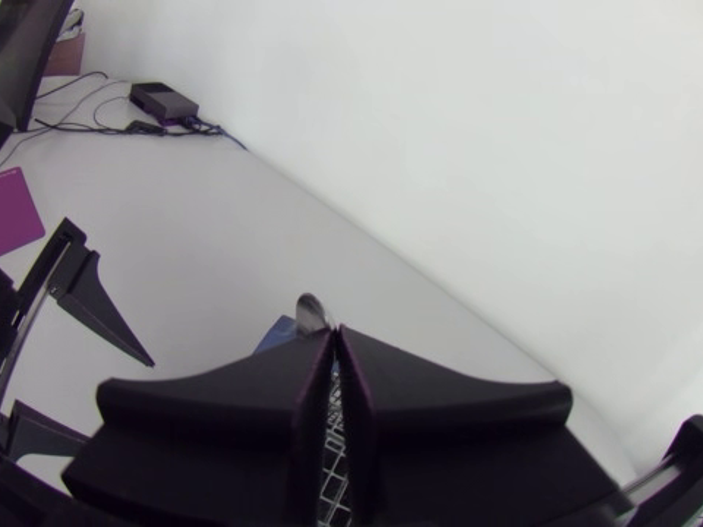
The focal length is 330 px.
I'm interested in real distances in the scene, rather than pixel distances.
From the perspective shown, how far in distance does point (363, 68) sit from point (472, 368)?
0.622 metres

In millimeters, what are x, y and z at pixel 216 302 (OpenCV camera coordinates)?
(-185, 55, 429)

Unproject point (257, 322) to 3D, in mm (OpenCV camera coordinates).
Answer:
(-128, 82, 437)

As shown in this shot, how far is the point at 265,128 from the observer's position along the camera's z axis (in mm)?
768

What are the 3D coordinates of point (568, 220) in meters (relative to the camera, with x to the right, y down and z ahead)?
(0.415, -0.076, 0.534)

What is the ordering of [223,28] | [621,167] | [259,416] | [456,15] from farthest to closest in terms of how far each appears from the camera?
[223,28] > [456,15] > [621,167] > [259,416]

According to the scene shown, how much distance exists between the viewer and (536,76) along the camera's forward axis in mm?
463

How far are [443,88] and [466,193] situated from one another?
0.691ft

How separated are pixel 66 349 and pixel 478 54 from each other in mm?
775

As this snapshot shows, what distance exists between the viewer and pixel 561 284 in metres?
0.582

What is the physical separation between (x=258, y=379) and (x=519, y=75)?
2.101ft

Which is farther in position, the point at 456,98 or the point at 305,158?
the point at 305,158

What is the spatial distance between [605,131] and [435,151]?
34.5 cm

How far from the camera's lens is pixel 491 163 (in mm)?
568

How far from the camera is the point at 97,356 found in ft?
0.938

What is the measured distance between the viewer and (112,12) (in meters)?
0.901

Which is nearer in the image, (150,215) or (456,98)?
(150,215)

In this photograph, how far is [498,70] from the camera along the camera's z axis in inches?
19.35

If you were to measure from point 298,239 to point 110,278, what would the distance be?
346 mm

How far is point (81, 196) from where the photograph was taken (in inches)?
17.02

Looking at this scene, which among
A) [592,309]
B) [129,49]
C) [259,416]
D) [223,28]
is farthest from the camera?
[129,49]

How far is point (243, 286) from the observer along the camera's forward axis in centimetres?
47.5

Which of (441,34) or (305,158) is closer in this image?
(441,34)
